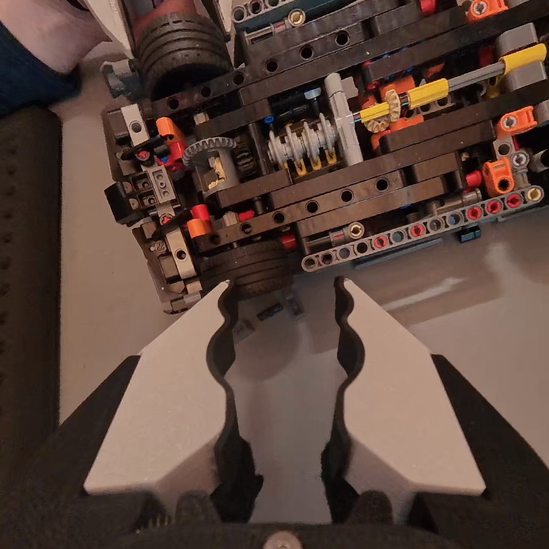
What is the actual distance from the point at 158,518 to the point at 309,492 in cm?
13.2

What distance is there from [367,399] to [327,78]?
5.29 inches

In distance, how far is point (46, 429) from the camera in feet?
0.706

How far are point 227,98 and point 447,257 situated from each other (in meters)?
0.138

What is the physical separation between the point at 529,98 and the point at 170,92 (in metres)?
0.152

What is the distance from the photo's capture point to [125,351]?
0.230m

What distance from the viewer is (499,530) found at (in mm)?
50

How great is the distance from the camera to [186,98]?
0.163m

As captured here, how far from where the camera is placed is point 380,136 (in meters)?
0.156

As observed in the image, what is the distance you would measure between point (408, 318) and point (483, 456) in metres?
0.128

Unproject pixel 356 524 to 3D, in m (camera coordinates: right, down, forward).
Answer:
(0.013, 0.039, 0.048)

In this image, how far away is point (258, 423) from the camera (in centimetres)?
18.6

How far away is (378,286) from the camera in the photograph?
19.6 centimetres

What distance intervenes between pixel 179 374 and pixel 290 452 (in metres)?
0.120

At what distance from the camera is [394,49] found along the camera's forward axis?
0.493 feet

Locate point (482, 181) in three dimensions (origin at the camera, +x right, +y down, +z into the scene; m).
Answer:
(0.089, -0.038, 0.149)

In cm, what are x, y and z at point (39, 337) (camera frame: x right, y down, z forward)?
(-16.0, 4.6, 23.9)

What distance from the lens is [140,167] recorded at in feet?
0.570
